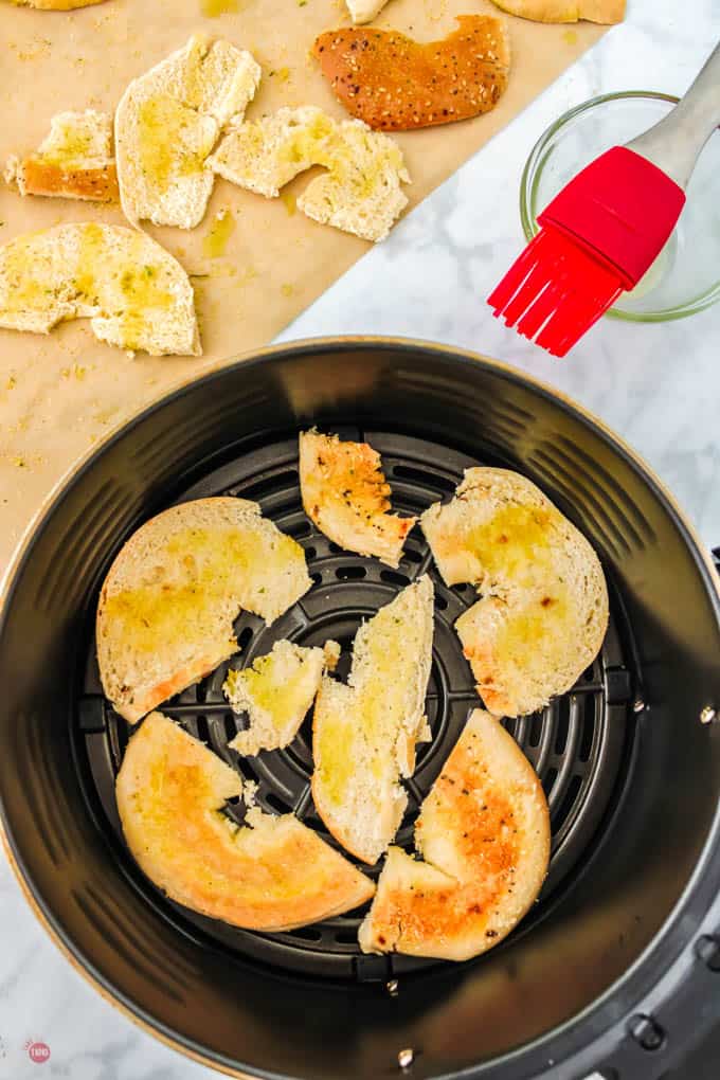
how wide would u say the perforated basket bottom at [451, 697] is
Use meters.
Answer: 0.199 meters
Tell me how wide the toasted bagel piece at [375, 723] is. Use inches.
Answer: 1.7 inches
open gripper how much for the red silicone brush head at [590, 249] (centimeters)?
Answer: 4.1 centimeters
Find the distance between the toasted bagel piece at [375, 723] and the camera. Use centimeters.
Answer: 52.9 centimeters
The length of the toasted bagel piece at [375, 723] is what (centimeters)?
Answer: 10.3 centimeters
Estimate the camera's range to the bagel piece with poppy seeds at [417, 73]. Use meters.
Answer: 0.575 meters
